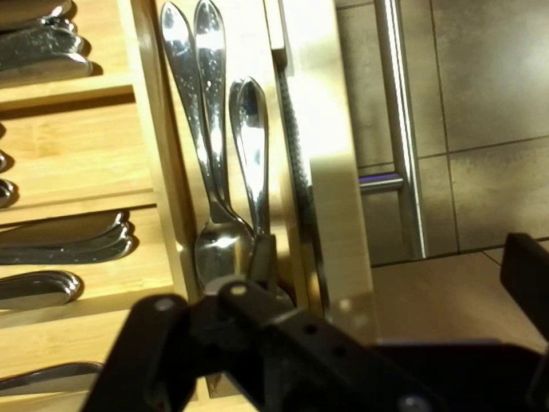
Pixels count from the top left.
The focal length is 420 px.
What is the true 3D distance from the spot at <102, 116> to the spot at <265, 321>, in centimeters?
18.7cm.
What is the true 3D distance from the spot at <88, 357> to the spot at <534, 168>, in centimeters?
95.6cm.
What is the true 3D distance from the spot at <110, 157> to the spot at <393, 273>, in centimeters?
67.3cm.
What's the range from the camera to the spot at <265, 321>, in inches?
3.8in.
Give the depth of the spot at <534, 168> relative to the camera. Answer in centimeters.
89.6cm.
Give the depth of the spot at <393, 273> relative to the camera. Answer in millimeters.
811mm.
